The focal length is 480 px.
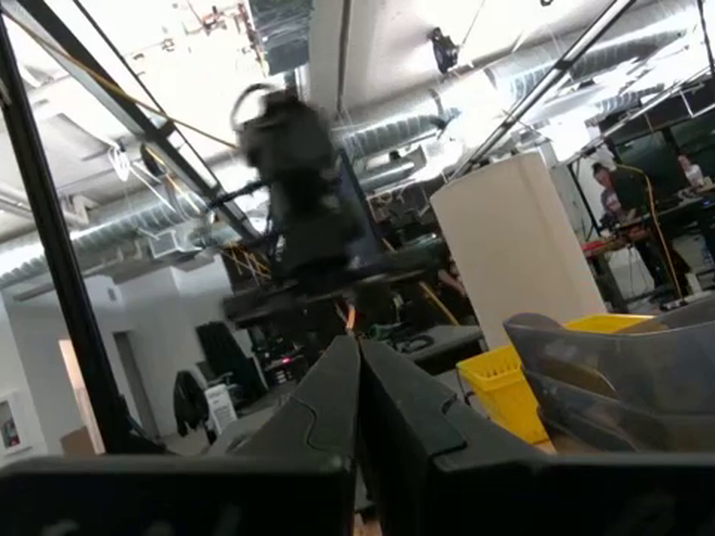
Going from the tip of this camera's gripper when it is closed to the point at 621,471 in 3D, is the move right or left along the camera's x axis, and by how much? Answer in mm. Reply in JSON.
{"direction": "right", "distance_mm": 19}

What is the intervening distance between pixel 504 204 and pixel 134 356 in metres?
4.715

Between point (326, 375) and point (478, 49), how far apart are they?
167.54 inches

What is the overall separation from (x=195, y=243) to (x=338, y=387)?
489.9 cm

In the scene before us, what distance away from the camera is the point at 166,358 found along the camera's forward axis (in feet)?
15.163

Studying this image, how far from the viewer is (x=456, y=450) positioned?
60mm

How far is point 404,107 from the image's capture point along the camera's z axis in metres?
4.158

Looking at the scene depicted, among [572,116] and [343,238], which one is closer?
[343,238]

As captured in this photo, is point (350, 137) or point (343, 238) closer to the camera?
point (343, 238)

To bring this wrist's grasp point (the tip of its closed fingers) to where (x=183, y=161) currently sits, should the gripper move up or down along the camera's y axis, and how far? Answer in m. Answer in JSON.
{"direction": "up", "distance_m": 0.608}

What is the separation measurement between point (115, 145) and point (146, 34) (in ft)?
3.362

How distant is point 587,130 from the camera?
470.1cm

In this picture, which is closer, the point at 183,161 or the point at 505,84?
the point at 183,161

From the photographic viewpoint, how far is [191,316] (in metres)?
4.743

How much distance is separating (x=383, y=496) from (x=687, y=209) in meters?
4.340

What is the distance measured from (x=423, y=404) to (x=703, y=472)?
3.9cm

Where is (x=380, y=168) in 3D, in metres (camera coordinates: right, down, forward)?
(0.207, -0.948, 4.677)

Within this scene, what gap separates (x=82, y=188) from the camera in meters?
3.545

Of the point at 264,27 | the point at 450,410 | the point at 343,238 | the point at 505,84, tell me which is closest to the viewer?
the point at 450,410

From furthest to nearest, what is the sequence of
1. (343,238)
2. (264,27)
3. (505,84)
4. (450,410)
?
(505,84), (264,27), (343,238), (450,410)

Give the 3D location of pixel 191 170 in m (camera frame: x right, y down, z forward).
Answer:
(-0.965, -0.564, 2.720)

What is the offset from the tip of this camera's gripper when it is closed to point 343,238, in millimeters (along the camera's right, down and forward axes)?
(-13, -42, 267)

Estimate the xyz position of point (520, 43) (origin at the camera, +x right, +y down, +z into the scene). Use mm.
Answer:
(1306, -1812, 4021)

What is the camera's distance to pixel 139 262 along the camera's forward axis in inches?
188.35

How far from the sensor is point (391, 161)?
469.2cm

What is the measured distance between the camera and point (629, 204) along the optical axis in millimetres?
3847

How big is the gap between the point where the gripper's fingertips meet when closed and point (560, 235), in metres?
0.575
